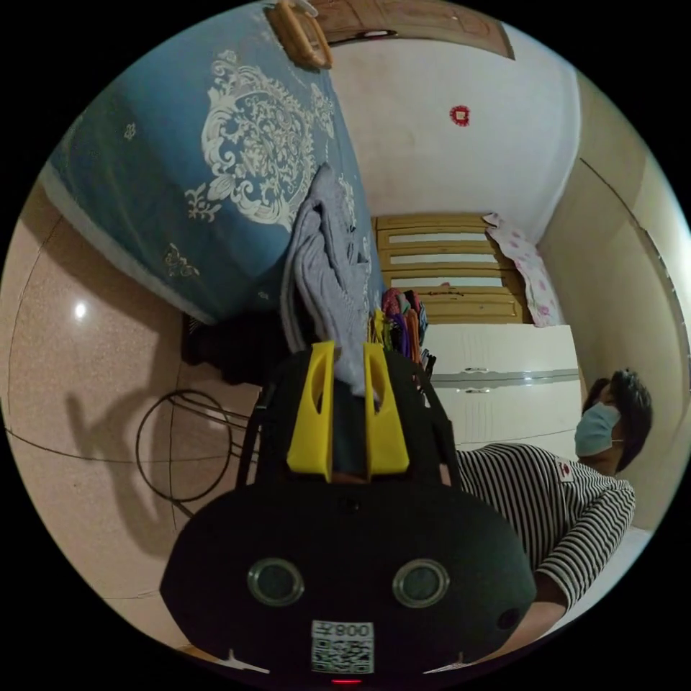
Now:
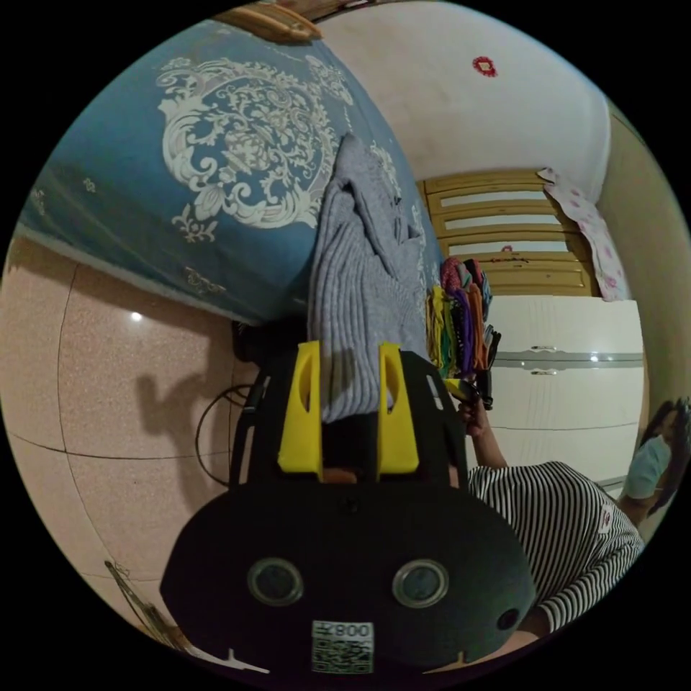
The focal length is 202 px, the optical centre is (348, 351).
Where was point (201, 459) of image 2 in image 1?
[141, 466]
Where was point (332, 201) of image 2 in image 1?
[305, 215]
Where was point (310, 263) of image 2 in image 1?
[282, 261]
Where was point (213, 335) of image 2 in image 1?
[163, 332]
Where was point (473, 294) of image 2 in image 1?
[411, 317]
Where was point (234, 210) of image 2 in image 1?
[238, 200]
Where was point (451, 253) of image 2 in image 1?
[393, 285]
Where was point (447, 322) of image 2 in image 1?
[386, 341]
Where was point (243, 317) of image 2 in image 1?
[202, 311]
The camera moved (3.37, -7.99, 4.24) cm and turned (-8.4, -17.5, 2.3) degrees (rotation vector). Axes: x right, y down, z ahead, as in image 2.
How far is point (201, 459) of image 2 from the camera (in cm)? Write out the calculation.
Same point in image 1: (141, 466)
Lens distortion: too large to triangulate
Depth by eye ≈ 63.6 cm
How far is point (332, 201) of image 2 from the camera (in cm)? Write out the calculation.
Same point in image 1: (305, 215)
Lens distortion: too large to triangulate
Depth by eye ≈ 30.7 cm
